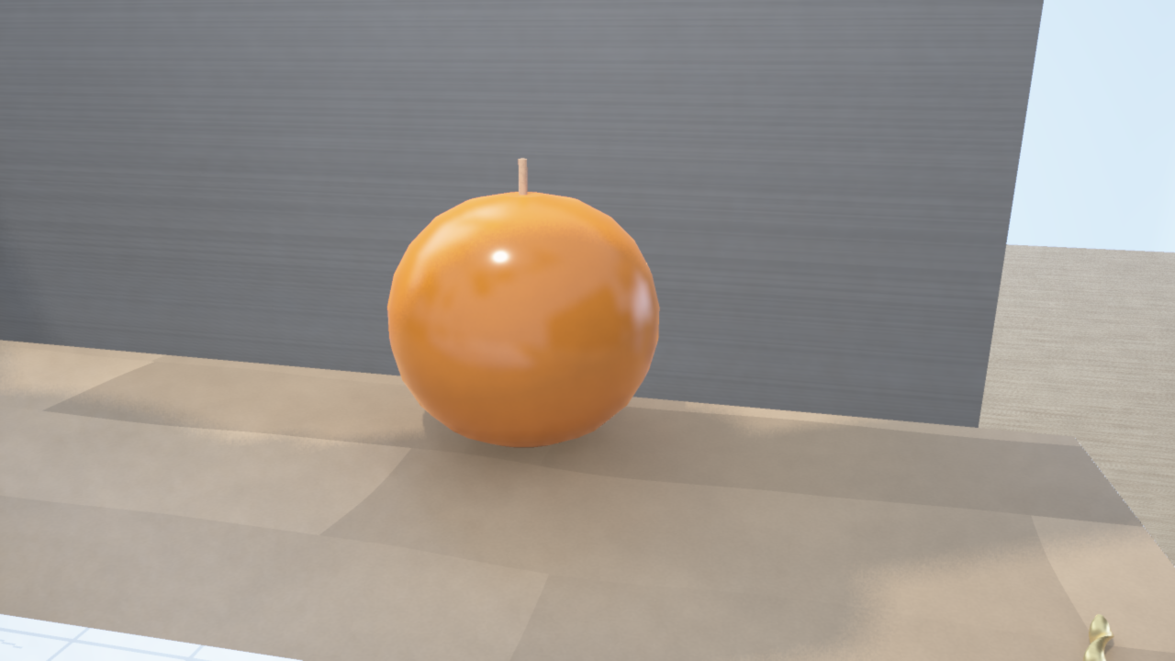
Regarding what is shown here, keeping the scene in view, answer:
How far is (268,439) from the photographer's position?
0.263 metres

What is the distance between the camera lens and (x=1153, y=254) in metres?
3.928

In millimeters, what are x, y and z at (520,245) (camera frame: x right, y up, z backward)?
(-17, 22, -224)

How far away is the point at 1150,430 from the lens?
2000 millimetres

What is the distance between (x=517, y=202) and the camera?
0.239 m

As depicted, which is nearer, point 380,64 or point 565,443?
point 565,443

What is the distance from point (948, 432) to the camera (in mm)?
272

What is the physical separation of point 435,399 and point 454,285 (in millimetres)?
33

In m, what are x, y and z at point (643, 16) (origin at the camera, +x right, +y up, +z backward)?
(0.027, 0.154, -0.419)

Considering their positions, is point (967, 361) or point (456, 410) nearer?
point (456, 410)

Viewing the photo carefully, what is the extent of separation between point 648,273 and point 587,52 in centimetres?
22.0

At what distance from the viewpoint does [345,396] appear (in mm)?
298

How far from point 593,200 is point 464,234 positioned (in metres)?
0.229

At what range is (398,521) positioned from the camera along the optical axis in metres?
0.216

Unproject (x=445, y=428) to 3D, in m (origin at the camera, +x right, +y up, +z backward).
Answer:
(-0.045, -0.031, -0.272)

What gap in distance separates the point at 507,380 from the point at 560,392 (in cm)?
1.5

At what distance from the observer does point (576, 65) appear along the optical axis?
0.433 meters

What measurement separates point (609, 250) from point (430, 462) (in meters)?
0.081

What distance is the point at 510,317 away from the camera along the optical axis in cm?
21.9

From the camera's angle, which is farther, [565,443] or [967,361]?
[967,361]

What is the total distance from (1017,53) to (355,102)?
0.331 meters

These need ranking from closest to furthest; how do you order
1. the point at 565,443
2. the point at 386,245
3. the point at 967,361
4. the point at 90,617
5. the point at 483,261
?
the point at 90,617 → the point at 483,261 → the point at 565,443 → the point at 967,361 → the point at 386,245

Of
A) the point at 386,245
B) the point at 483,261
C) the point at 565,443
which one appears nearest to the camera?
the point at 483,261
